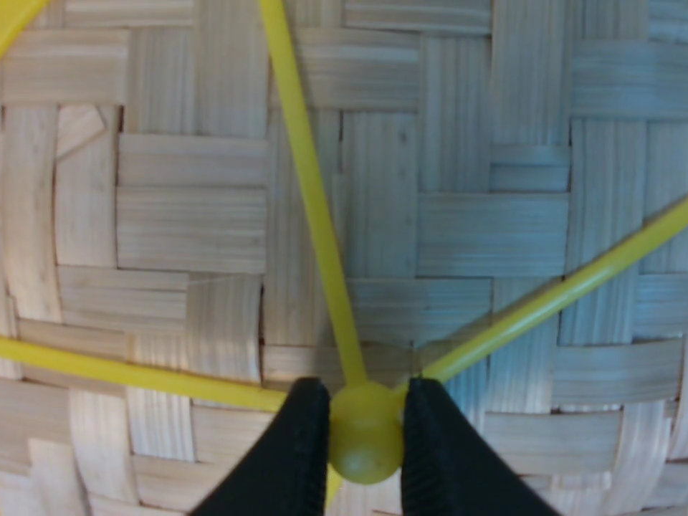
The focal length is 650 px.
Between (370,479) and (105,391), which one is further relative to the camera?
(105,391)

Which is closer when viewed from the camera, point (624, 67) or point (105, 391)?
point (624, 67)

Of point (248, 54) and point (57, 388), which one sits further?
point (57, 388)

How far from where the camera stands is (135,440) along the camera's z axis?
133 mm

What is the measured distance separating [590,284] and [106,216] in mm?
90

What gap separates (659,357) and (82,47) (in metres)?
0.120

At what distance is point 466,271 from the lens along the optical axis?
11.7 centimetres

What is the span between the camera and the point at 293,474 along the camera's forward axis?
3.23 inches

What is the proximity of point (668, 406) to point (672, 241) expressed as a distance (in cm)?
3.1

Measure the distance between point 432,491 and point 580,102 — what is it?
0.070 m

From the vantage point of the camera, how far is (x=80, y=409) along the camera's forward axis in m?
0.136

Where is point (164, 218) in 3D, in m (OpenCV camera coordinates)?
(-0.032, -0.007, 0.118)

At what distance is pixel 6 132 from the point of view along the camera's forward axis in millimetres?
124

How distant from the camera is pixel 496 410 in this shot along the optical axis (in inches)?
4.82

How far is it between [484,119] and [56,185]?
81 mm

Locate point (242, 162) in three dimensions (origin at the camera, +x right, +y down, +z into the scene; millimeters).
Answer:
(-18, -17, 115)

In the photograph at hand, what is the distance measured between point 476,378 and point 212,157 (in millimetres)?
63

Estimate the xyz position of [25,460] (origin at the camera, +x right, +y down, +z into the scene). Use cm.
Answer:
(-7.1, 4.5, 14.5)

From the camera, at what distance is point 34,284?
13.1cm

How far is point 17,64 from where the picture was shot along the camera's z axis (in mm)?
122

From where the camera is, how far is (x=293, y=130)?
11.4 cm
